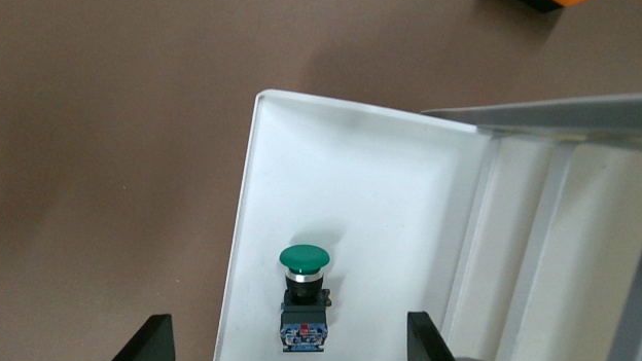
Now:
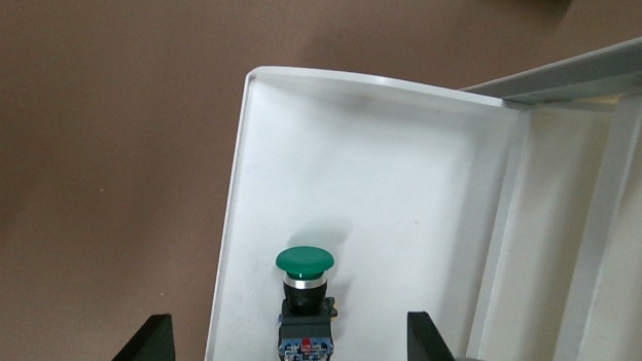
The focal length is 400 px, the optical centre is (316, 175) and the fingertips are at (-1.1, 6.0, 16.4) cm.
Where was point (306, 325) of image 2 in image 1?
[305, 313]
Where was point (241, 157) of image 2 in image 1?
[250, 167]
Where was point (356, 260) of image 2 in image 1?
[349, 258]
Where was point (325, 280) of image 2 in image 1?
[322, 274]
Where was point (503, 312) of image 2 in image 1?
[468, 309]
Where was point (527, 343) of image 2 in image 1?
[484, 335]
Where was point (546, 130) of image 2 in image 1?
[511, 155]
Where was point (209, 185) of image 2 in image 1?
[221, 185]
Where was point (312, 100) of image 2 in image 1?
[315, 118]
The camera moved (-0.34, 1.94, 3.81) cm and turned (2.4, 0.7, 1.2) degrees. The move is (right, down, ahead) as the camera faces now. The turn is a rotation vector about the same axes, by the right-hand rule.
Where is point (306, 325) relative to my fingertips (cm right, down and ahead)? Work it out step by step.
In image 1: (305, 313)
Lens distortion: small
With the camera's turn undone = (305, 313) rotated by (-2.4, -0.7, -1.2) degrees = (303, 332)
Parallax in y = 332 - 325 = 7 px, too small to triangulate
Depth ≈ 25.8 cm
Right of the camera = (x - centre x) × depth / focal length = (306 - 316) × 25.8 / 400 = -0.6 cm
Down from the camera = (y - centre y) × depth / focal length = (325 - 175) × 25.8 / 400 = 9.7 cm
From the fingertips = (right, down, depth) - fingertips = (-0.6, 9.7, 25.8) - (-1.1, 6.0, 16.4) = (0.5, 3.7, 9.4) cm
Is that point where the fingertips would close? no
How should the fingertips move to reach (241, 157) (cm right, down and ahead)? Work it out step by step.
In image 1: (250, 167)
Lens distortion: small
With the camera's turn undone = (250, 167) rotated by (-2.4, -0.7, -1.2) degrees = (245, 185)
Parallax in y = 185 - 157 = 28 px
Pixels from centre = 185 - 175 = 10 px
Depth = (focal length × move down - pixels from centre × move ahead) / parallax = (400 × 1.94 - 10 × 3.81) / 28 = (776 - 38.1) / 28 = 737.9 / 28 = 26.4 cm
Right of the camera = (x - centre x) × depth / focal length = (241 - 316) × 26.4 / 400 = -5.0 cm
Down from the camera = (y - centre y) × depth / focal length = (157 - 175) × 26.4 / 400 = -1.2 cm
From the fingertips = (right, down, depth) - fingertips = (-5.0, -1.2, 26.4) - (-1.1, 6.0, 16.4) = (-3.9, -7.2, 10.0) cm
Is that point where the fingertips would close? no
